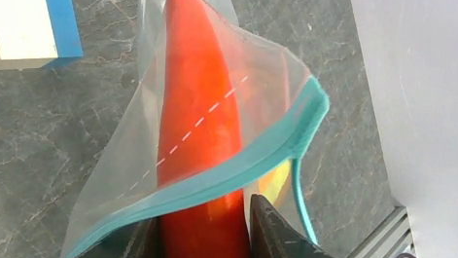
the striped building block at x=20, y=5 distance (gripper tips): 8.2in
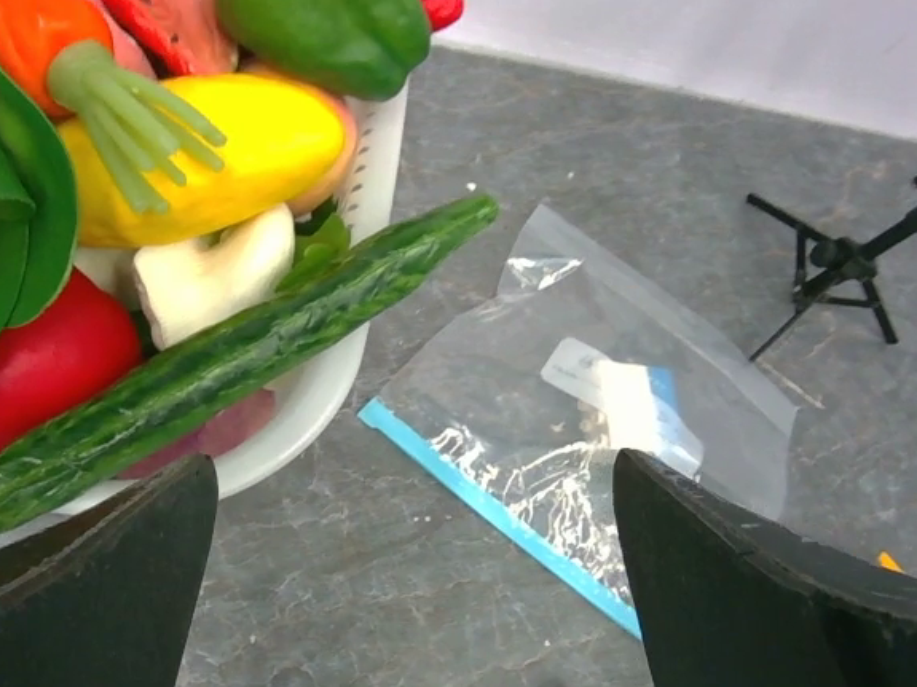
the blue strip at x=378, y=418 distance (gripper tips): 11.4in
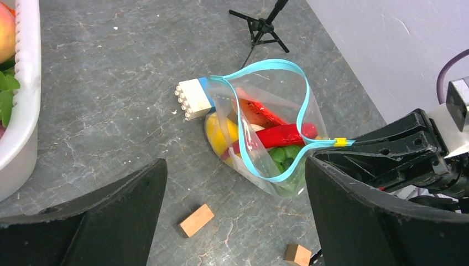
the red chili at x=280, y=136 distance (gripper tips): 7.1in
